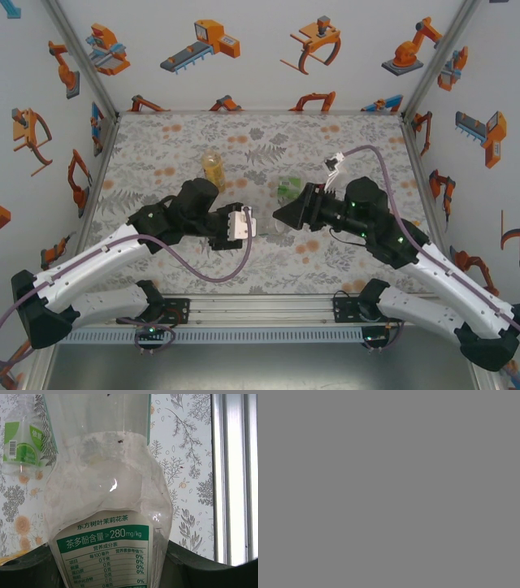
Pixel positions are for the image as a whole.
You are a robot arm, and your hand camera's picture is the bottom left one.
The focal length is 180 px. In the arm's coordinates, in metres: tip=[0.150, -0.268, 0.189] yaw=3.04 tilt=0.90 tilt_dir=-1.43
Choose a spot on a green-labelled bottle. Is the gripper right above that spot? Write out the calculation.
Green-labelled bottle: at (22, 440)
Going straight down, the gripper lands at: (144, 516)
Offset right in the picture ≈ -0.215 m
Offset up in the picture ≈ 0.139 m
Picture right, in the arm's axes = (cos(yaw), sin(yaw)) = (cos(3.04), sin(3.04)) = (-0.995, 0.101)
Picture up, in the arm's axes = (-sin(yaw), cos(yaw)) = (-0.101, -0.995)
Move = offset right × picture right + offset up × picture up = -0.215 × (-0.995, 0.101) + 0.139 × (-0.101, -0.995) = (0.200, -0.160) m
Target = tip + move = (0.150, -0.268) + (0.200, -0.160) = (0.350, -0.428) m
Length of the move = √(0.200² + (-0.160)²) = 0.256 m
Lined up (within 0.02 m)? 0.256 ≥ 0.02, so no
